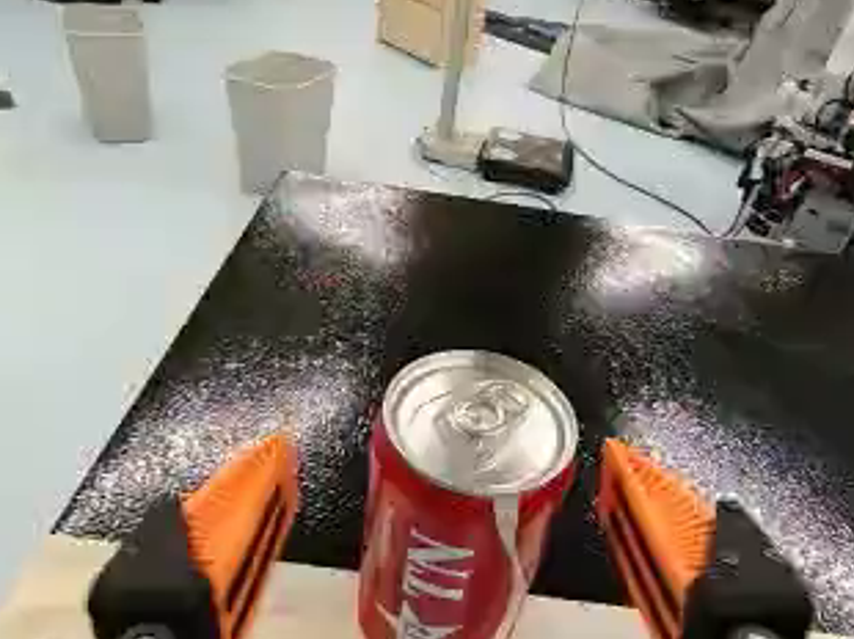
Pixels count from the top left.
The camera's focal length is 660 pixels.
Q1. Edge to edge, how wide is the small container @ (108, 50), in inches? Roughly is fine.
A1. 9 in

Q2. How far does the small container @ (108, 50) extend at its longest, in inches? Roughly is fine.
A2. 17 in

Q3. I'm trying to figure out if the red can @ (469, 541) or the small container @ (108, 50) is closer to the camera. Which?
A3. The red can

